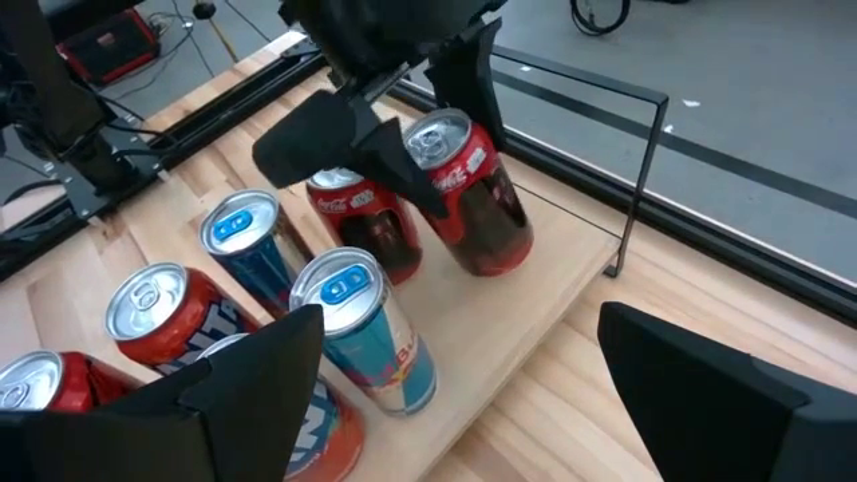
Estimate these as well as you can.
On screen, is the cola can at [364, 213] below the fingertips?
No.

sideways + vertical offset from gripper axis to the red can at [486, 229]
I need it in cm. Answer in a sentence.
Aligning the claw with the red can at [486, 229] in the gripper frame takes 3.2 cm to the right and 3.9 cm down.

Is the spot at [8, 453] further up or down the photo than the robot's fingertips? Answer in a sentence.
In the photo, the spot at [8, 453] appears further down.

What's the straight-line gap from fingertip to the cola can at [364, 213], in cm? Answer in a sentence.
From the fingertips, the distance to the cola can at [364, 213] comes to 20.0 cm.

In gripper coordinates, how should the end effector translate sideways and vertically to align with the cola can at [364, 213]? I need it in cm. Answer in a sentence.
To line the gripper up with the cola can at [364, 213] in its own frame, it should move 5.1 cm to the left and 2.9 cm down.

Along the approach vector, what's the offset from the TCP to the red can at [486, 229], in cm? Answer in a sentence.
To be level with the red can at [486, 229], the gripper must still advance 18.5 cm.

